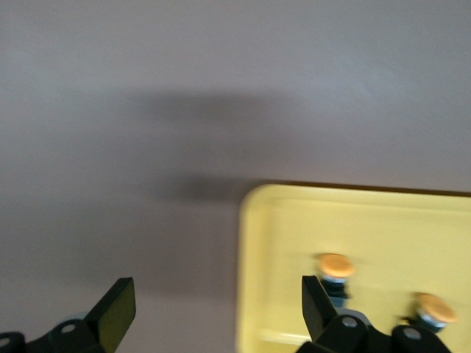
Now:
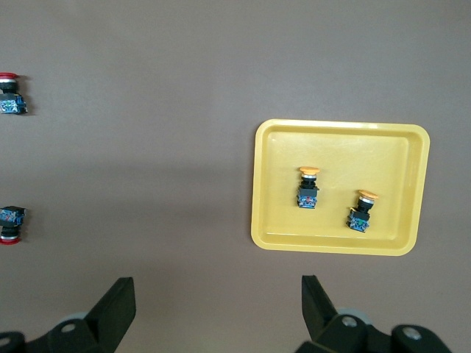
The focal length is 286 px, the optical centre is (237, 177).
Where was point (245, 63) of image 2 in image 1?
[225, 82]
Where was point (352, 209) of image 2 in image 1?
[404, 321]
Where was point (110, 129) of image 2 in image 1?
[26, 185]
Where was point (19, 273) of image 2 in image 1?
out of view
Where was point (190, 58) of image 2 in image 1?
[132, 74]
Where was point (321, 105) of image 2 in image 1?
[360, 156]
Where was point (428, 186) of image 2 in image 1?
out of view
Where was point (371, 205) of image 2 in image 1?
[440, 329]
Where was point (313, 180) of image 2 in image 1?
[343, 284]
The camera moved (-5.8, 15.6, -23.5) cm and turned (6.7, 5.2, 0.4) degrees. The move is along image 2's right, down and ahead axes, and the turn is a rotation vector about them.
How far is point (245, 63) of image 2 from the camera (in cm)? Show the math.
In image 1: (225, 82)
Lens distortion: small
Corrected for the turn = (225, 82) rotated by (-6.7, -5.2, -0.4) degrees = (199, 118)
Shift in y = 118 − 63 = 55 px
Pixels from centre = 118 − 177 = -59 px
Depth = (focal length × move down − pixels from centre × move ahead) / shift = (286 × 15.6 − (-59) × (-23.5)) / 55 = (4461.6 − 1386.5) / 55 = 3075.1 / 55 = 55.9 cm
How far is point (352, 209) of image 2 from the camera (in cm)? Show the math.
In image 1: (404, 321)
Lens distortion: small
Corrected for the turn = (404, 321) rotated by (-6.7, -5.2, -0.4) degrees = (382, 356)
Shift in y = 356 − 209 = 147 px
Pixels from centre = 356 − 177 = 179 px
Depth = (focal length × move down − pixels from centre × move ahead) / shift = (286 × 15.6 − 179 × (-23.5)) / 147 = (4461.6 − (-4206.5)) / 147 = 8668.1 / 147 = 59.0 cm
